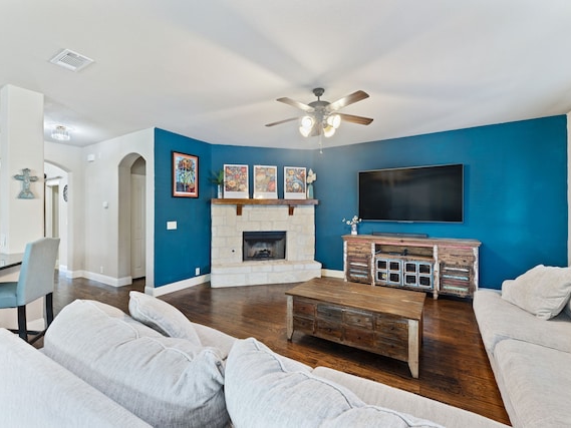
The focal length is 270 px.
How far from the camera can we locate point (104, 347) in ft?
2.93

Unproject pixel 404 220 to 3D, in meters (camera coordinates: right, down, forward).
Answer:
(1.97, 0.10, 4.50)

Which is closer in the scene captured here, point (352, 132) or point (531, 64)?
point (531, 64)

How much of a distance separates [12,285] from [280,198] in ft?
12.5

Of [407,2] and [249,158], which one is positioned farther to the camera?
[249,158]

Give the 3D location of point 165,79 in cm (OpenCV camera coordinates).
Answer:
(-115, -128, 260)

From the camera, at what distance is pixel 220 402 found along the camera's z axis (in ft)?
2.46

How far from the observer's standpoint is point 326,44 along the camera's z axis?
6.73ft

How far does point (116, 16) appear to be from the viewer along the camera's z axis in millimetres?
1750

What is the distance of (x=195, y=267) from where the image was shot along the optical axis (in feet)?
15.6

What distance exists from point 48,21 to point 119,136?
298 centimetres

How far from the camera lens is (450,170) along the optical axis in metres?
4.17

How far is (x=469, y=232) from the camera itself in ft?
13.6

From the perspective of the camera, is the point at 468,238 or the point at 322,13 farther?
the point at 468,238

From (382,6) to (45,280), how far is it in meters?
3.37

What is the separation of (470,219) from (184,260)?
180 inches

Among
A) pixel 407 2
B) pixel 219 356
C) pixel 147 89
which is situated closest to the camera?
pixel 219 356

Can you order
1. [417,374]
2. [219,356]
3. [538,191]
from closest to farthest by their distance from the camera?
[219,356] → [417,374] → [538,191]

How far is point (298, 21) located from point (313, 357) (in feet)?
8.56

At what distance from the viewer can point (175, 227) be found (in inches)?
174

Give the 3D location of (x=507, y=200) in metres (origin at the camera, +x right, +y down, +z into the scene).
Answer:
(3.17, -0.19, 3.91)

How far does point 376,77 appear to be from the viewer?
2559 mm

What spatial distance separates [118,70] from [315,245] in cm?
410
